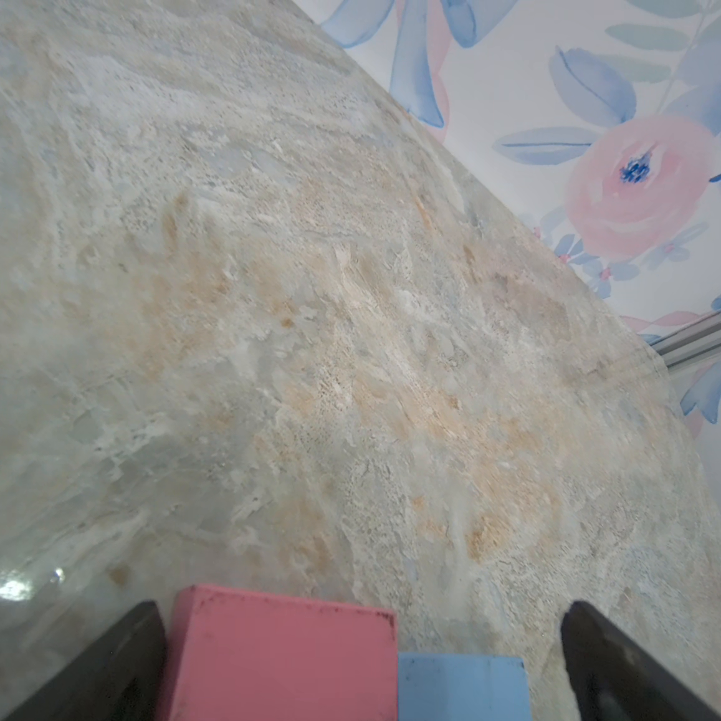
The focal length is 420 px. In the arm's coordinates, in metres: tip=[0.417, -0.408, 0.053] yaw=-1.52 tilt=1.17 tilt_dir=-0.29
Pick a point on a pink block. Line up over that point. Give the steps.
Pink block: at (282, 667)
Spot straight below the gripper: (312, 624)
Gap right in the image ~ -0.007 m
Gap up in the image ~ -0.009 m
Image right, in the arm's axes = (cos(yaw), sin(yaw)) = (cos(-1.52), sin(-1.52)) = (0.051, -0.999)
Image up, in the arm's axes = (-sin(yaw), cos(yaw)) = (0.999, 0.051)
Move = gap right * image right + gap up * image up = -0.007 * (0.051, -0.999) + (-0.009) * (0.999, 0.051) = (-0.009, 0.007) m
Target = tip + move = (0.417, -0.408) + (-0.009, 0.007) = (0.408, -0.401) m
Distance to move = sqrt((-0.009)**2 + 0.007**2) = 0.011 m
Already lined up (within 0.02 m)? 0.011 < 0.02, so yes
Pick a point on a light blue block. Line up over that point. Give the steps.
Light blue block: at (462, 700)
Spot straight below the gripper: (312, 624)
Gap right in the image ~ 0.055 m
Gap up in the image ~ -0.017 m
Image right, in the arm's axes = (cos(yaw), sin(yaw)) = (cos(-1.52), sin(-1.52)) = (0.051, -0.999)
Image up, in the arm's axes = (-sin(yaw), cos(yaw)) = (0.999, 0.051)
Move = gap right * image right + gap up * image up = 0.055 * (0.051, -0.999) + (-0.017) * (0.999, 0.051) = (-0.014, -0.056) m
Target = tip + move = (0.417, -0.408) + (-0.014, -0.056) = (0.403, -0.464) m
Distance to move = sqrt((-0.014)**2 + (-0.056)**2) = 0.058 m
Already lined up (within 0.02 m)? 0.058 >= 0.02, so no
